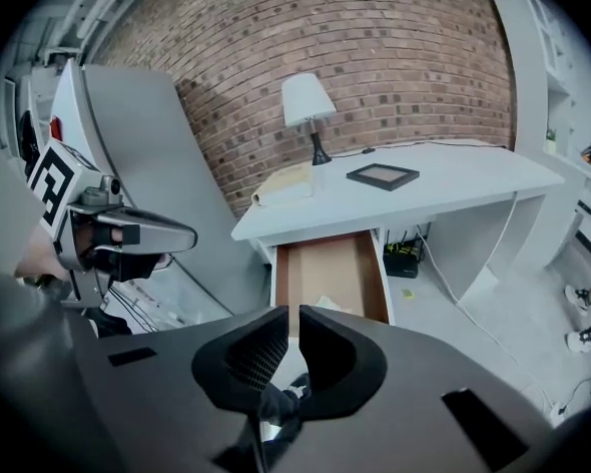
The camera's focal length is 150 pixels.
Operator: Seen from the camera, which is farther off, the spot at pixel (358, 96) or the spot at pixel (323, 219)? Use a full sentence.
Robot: Of the spot at pixel (358, 96) and the spot at pixel (323, 219), the one sitting further away is the spot at pixel (358, 96).
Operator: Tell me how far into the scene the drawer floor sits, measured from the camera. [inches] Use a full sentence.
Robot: The z-distance from the camera to the drawer floor is 18.9 in.
